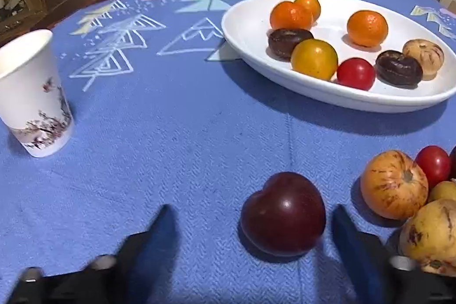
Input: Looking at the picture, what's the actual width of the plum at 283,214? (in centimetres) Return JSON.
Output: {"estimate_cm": 3.8}
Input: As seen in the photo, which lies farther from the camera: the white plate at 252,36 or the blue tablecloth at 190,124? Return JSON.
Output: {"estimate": "white plate"}
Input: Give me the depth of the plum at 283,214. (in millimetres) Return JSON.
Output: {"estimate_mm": 106}
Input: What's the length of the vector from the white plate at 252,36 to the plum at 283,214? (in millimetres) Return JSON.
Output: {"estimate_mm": 213}
